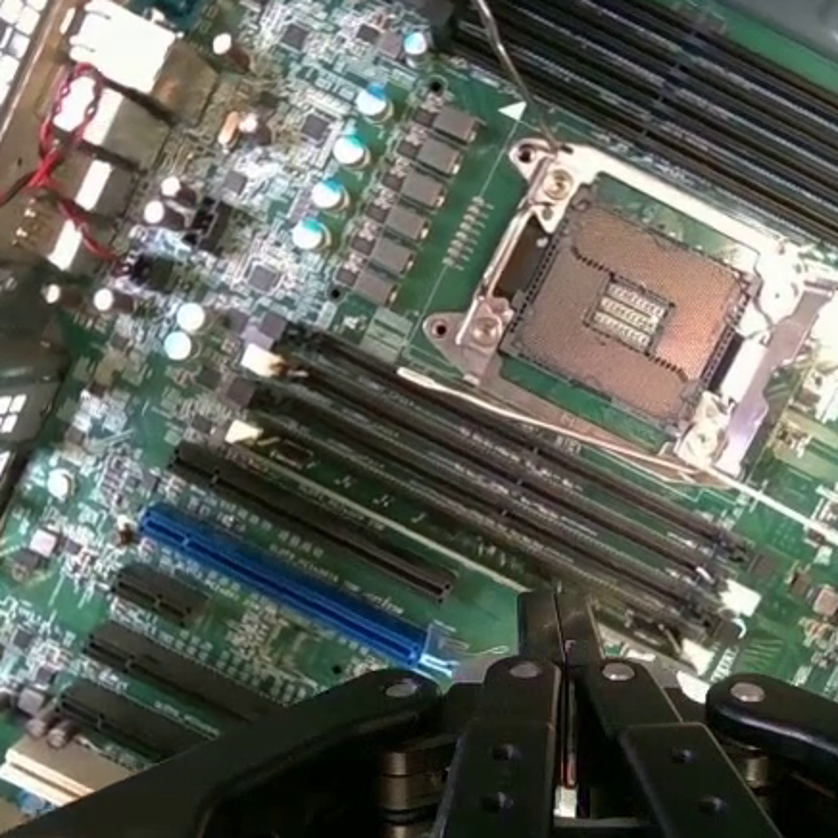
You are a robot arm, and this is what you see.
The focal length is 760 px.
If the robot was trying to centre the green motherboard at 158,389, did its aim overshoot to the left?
no
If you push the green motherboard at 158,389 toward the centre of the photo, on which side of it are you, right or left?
left
